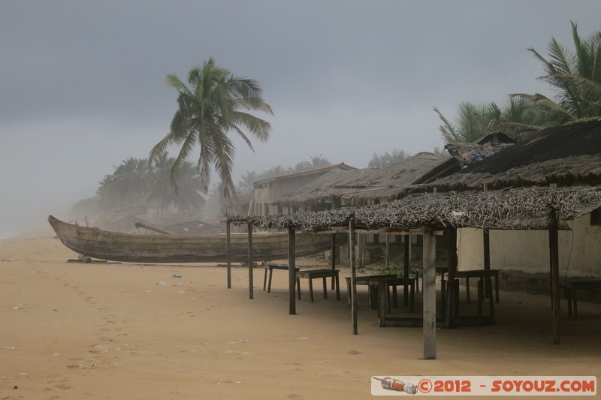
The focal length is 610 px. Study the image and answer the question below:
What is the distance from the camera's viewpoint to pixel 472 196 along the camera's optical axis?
32.8ft

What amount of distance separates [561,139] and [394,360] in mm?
9663

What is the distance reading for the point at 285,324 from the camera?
424 inches

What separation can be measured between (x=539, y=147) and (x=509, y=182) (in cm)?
227

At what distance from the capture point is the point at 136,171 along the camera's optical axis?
73438 mm

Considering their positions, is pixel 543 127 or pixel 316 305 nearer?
pixel 316 305

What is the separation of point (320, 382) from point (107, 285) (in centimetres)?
1078

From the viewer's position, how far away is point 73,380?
625 cm

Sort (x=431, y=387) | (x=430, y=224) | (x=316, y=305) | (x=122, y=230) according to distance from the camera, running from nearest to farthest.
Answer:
(x=431, y=387) → (x=430, y=224) → (x=316, y=305) → (x=122, y=230)

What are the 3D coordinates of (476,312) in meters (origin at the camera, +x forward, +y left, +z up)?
(11.80, -3.40, -2.17)

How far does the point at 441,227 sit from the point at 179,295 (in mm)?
8239

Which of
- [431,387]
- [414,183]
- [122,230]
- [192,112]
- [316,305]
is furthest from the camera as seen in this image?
[122,230]

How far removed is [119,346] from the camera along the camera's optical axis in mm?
8320

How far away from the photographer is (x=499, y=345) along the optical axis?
8633mm

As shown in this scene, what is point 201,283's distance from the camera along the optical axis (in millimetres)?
17500

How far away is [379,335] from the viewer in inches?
373

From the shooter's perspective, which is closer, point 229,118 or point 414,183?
point 414,183

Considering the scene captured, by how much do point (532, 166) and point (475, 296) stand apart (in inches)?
138

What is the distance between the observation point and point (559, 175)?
39.2 feet

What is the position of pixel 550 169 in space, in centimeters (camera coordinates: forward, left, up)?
(1250, -511, 61)

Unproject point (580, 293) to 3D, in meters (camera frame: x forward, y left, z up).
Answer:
(13.07, -5.98, -2.01)

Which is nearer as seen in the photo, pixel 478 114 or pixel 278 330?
pixel 278 330

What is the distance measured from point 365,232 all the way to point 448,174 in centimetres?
935
